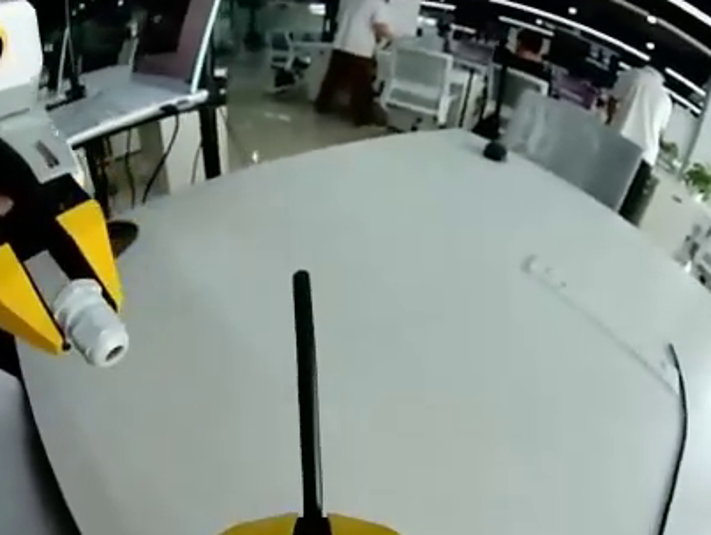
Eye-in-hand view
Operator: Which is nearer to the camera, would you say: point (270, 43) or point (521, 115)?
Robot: Point (521, 115).
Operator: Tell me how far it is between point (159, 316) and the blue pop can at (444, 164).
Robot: I don't see a blue pop can.
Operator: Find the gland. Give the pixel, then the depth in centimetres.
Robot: (92, 325), 9.9 cm
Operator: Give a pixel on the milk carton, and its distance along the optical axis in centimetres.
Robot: There isn't a milk carton in this view.
